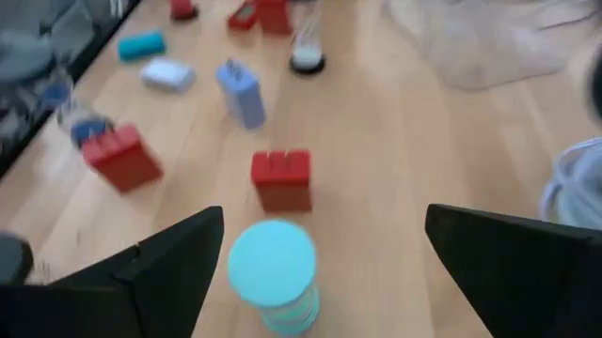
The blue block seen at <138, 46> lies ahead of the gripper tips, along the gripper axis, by 36 cm.
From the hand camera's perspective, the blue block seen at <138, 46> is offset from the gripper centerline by 7 cm up.
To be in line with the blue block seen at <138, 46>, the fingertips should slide 24 cm to the left.
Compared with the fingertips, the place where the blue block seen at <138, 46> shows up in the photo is higher.
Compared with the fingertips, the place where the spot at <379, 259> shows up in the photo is lower.
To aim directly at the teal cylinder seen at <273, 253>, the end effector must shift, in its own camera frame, down.
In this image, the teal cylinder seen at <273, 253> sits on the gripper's left.
